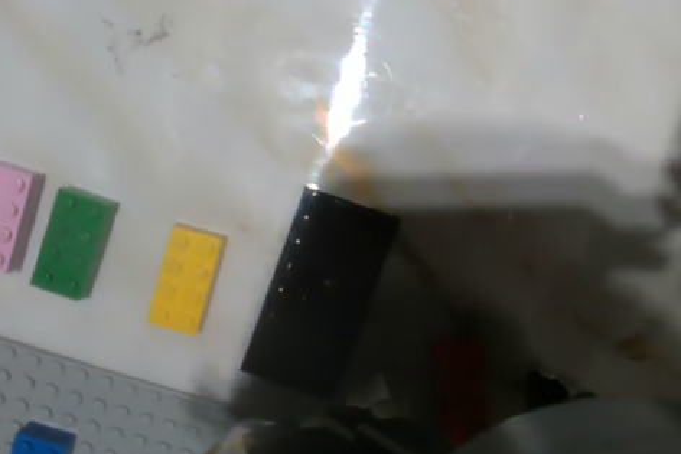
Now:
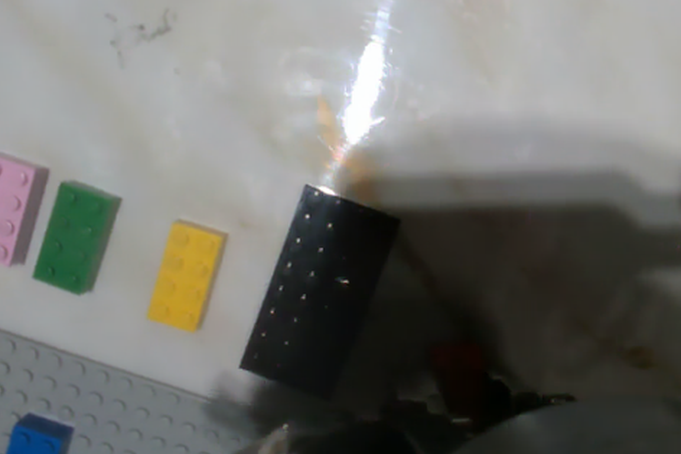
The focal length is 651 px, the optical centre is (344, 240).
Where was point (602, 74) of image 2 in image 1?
[585, 77]
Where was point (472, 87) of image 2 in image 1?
[461, 86]
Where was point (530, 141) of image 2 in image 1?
[516, 142]
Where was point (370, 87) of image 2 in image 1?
[360, 84]
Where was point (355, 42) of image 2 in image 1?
[344, 44]
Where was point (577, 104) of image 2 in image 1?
[562, 106]
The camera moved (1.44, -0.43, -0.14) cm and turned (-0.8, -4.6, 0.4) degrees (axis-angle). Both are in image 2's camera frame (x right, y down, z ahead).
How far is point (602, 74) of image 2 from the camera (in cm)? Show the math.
Same point in image 1: (585, 77)
Lens distortion: small
Without the rotation = (585, 77) rotated by (0.8, 4.6, -0.4) degrees = (646, 60)
Disparity in x = 646 - 602 = 44 px
Pixels from centre = 646 - 344 = 302 px
Depth = (focal length × move right - pixels from centre × move ahead) / disparity = (651 × 1.44 - 302 × (-0.14)) / 44 = (937.44 - (-42.28)) / 44 = 979.72 / 44 = 22.3 cm
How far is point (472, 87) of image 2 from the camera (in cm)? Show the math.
Same point in image 1: (461, 86)
Lens distortion: small
Without the rotation = (461, 86) rotated by (0.8, 4.6, -0.4) degrees = (515, 72)
Disparity in x = 515 - 472 = 43 px
Pixels from centre = 515 - 344 = 171 px
Depth = (focal length × move right - pixels from centre × move ahead) / disparity = (651 × 1.44 - 171 × (-0.14)) / 43 = (937.44 - (-23.94)) / 43 = 961.38 / 43 = 22.4 cm
